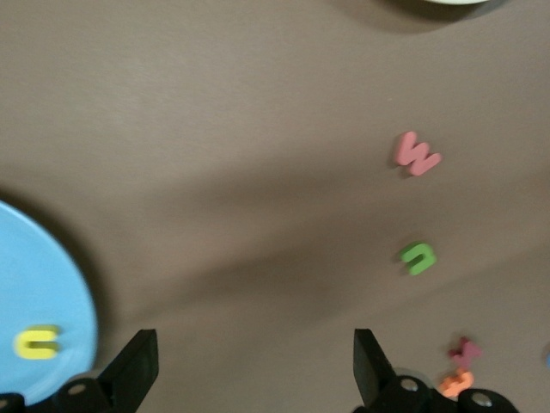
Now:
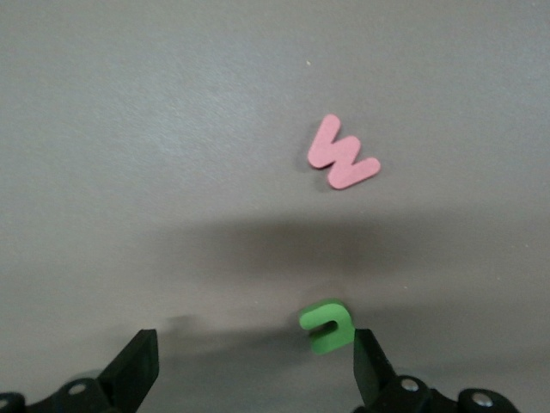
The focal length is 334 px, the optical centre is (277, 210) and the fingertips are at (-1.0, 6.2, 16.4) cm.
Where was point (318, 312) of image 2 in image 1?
[412, 250]
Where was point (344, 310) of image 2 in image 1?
[428, 246]
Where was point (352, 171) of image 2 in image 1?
[425, 163]
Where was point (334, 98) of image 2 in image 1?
[408, 120]
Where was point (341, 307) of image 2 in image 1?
[426, 245]
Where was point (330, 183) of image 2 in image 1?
[411, 173]
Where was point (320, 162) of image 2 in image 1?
[405, 161]
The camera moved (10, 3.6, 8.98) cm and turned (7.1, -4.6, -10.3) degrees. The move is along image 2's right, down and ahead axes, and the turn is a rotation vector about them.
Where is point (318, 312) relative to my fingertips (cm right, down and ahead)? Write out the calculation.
In image 1: (412, 250)
Lens distortion: small
With the camera's turn undone = (412, 250) rotated by (-7.1, 4.6, 10.3) degrees = (435, 323)
Parallax in x = 435 − 318 = 117 px
Pixels from centre = 435 − 277 = 158 px
Depth = (focal length × move right − pixels from centre × move ahead) / parallax = (334 × 10 − 158 × 8.98) / 117 = (3340 − 1418.84) / 117 = 1921.16 / 117 = 16.4 cm
Right of the camera = (x − centre x) × depth / focal length = (318 − 277) × 16.4 / 334 = 2.0 cm
Down from the camera = (y − centre y) × depth / focal length = (312 − 210) × 16.4 / 334 = 5.0 cm
From the fingertips = (right, down, depth) − fingertips = (2.0, 5.0, 16.4) − (-1.0, 6.2, 16.4) = (3.0, -1.2, 0.0) cm
Is that point where the fingertips would close? maybe
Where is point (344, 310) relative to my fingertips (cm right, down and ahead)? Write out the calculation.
In image 1: (428, 246)
Lens distortion: small
With the camera's turn undone = (428, 246) rotated by (-7.1, 4.6, 10.3) degrees = (453, 322)
Parallax in x = 453 − 344 = 109 px
Pixels from centre = 453 − 277 = 176 px
Depth = (focal length × move right − pixels from centre × move ahead) / parallax = (334 × 10 − 176 × 8.98) / 109 = (3340 − 1580.48) / 109 = 1759.52 / 109 = 16.1 cm
Right of the camera = (x − centre x) × depth / focal length = (344 − 277) × 16.1 / 334 = 3.2 cm
Down from the camera = (y − centre y) × depth / focal length = (310 − 210) × 16.1 / 334 = 4.8 cm
From the fingertips = (right, down, depth) − fingertips = (3.2, 4.8, 16.1) − (-1.0, 6.2, 16.4) = (4.2, -1.4, -0.3) cm
Is that point where the fingertips would close? maybe
